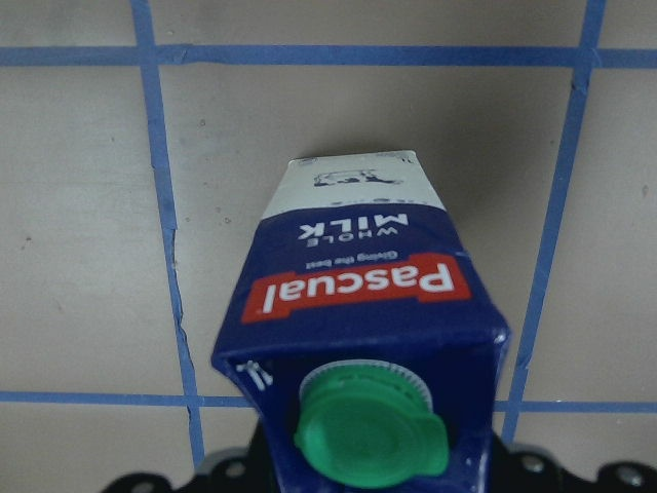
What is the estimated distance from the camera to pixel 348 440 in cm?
11.1

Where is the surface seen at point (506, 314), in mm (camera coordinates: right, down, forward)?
(117, 45, 318)

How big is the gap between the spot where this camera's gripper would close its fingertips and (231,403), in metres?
0.221

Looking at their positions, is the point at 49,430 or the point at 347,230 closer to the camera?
the point at 347,230

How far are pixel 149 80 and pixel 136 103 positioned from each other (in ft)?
0.051

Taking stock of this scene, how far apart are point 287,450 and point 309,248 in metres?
0.059

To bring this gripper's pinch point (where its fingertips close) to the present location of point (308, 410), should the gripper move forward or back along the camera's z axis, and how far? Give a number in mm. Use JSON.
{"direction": "back", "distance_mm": 51}

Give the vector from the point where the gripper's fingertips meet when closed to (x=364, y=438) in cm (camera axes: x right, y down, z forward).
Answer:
(-0.4, -1.4, -5.0)

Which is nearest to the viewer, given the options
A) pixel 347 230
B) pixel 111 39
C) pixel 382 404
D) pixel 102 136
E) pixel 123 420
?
pixel 382 404

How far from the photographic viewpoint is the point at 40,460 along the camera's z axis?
1.269 ft

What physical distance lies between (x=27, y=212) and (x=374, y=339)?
28.0 cm

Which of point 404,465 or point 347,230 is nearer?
point 404,465

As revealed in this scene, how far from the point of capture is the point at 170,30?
0.254 meters

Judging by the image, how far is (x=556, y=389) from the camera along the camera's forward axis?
0.342 m

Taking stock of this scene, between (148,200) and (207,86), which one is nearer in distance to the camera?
(207,86)

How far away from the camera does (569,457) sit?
0.367 meters

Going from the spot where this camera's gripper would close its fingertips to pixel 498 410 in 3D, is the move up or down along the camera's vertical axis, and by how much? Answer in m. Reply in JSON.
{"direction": "down", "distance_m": 0.063}

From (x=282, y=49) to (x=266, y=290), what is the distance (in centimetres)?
17.1

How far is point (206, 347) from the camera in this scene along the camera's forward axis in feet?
1.103

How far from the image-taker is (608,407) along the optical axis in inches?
13.66

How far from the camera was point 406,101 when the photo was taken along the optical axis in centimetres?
26.5

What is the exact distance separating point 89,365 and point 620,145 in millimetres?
376

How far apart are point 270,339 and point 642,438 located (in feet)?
1.214

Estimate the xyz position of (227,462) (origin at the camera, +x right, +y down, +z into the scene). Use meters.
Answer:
(-0.024, 0.050, 0.111)

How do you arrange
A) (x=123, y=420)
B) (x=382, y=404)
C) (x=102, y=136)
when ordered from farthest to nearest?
(x=123, y=420) → (x=102, y=136) → (x=382, y=404)

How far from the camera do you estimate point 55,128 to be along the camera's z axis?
0.277m

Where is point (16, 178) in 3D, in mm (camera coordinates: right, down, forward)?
(-191, -42, 290)
